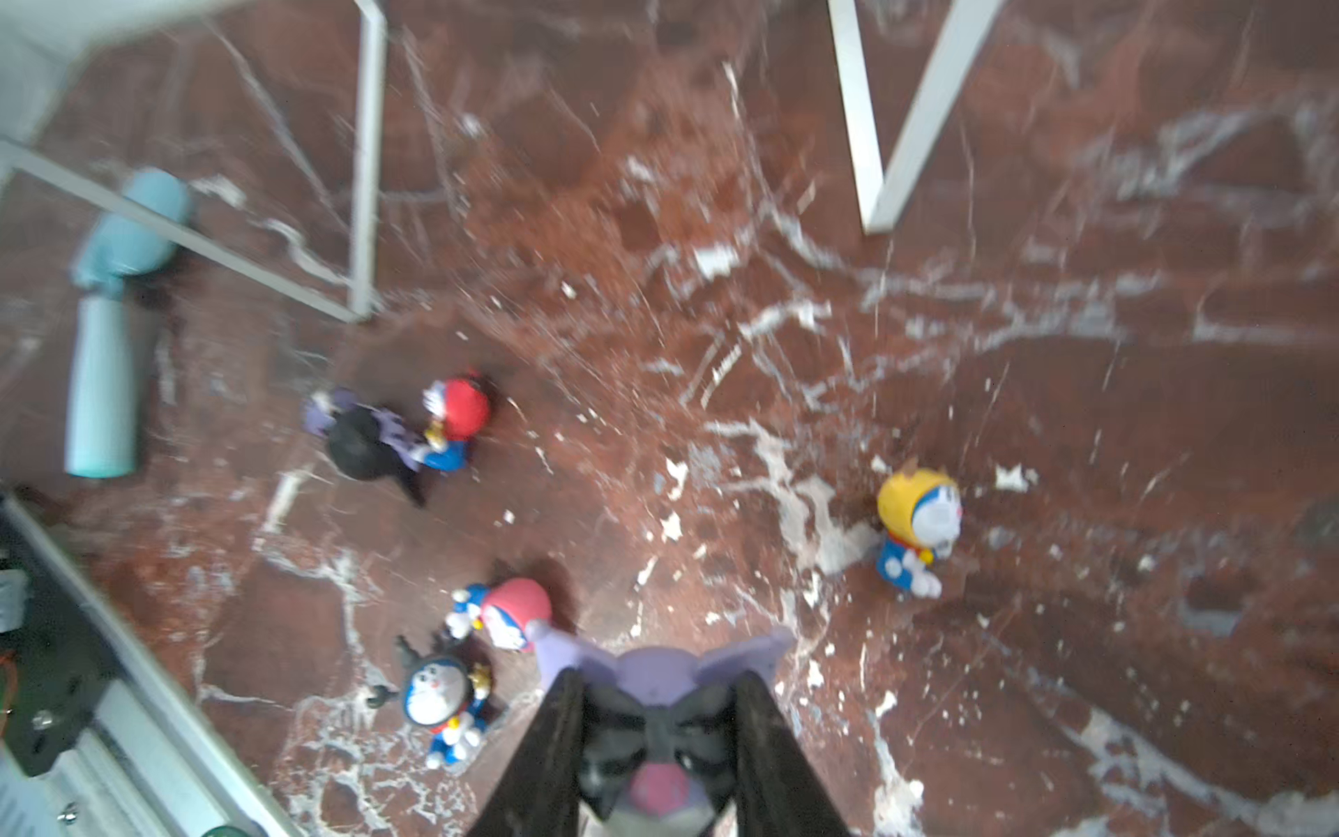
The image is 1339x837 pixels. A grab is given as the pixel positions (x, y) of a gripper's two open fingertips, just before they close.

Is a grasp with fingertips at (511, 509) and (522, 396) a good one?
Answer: No

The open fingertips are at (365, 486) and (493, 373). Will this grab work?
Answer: Yes

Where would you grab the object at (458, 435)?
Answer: [[413, 368], [416, 530]]

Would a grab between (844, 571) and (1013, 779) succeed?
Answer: No

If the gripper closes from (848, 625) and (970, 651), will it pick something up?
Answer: No

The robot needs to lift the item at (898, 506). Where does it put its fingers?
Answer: [[848, 522], [977, 528]]

